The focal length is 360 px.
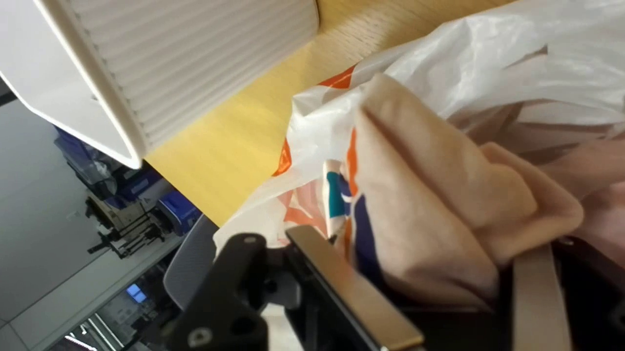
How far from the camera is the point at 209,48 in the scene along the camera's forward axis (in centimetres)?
20.8

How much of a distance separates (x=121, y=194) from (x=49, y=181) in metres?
0.78

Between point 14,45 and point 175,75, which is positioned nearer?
point 175,75

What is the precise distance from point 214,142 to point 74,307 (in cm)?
640.7

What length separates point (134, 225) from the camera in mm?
5563

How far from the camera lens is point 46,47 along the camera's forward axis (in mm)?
362

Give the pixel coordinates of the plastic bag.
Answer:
(498,59)

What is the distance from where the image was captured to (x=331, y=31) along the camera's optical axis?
0.876ft

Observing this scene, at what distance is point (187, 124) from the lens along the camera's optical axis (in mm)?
216

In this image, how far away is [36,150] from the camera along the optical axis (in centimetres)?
389.9

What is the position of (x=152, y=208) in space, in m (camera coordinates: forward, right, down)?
(5.477, -2.482, 0.472)

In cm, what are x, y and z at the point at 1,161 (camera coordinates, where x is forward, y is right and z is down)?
(364.1, -317.9, -16.8)

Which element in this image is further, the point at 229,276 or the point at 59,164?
the point at 59,164

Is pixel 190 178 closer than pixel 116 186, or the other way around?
pixel 190 178

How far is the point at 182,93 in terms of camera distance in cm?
20.4

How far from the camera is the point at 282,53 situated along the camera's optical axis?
256 mm

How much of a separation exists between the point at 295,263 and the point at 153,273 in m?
6.57

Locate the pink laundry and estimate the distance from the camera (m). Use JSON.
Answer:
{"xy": [454, 191], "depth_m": 0.107}

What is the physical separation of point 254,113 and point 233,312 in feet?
1.15
